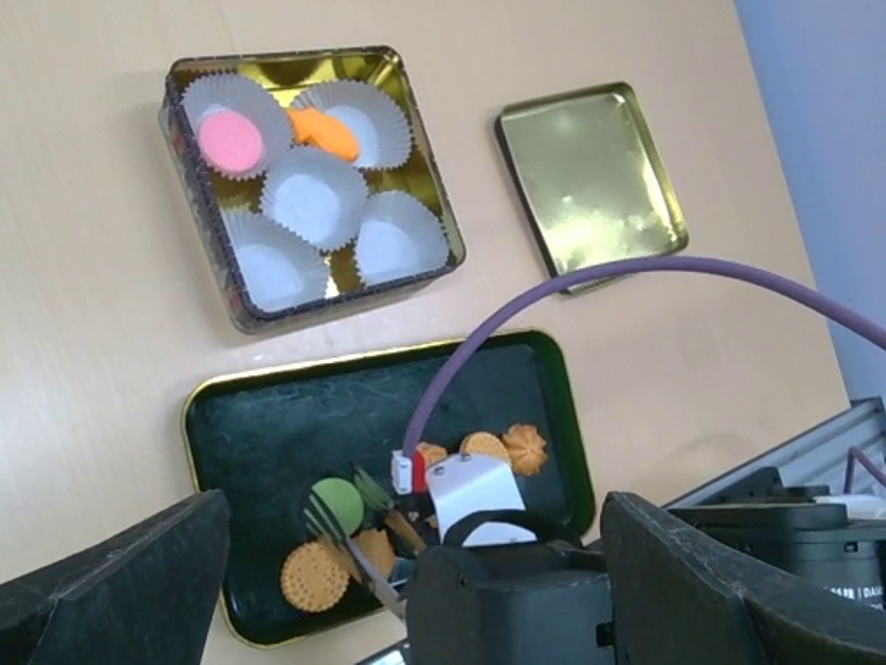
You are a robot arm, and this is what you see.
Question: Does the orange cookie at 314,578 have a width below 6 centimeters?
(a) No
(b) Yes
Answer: b

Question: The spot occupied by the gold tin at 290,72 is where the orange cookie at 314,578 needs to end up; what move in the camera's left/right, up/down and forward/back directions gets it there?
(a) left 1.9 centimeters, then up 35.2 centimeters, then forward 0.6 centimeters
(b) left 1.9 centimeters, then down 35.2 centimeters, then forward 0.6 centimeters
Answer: a

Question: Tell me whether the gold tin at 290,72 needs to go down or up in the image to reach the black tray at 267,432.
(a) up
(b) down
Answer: b

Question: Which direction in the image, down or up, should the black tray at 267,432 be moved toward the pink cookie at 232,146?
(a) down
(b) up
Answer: b

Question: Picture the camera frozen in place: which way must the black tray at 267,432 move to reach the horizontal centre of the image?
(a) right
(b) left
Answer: a

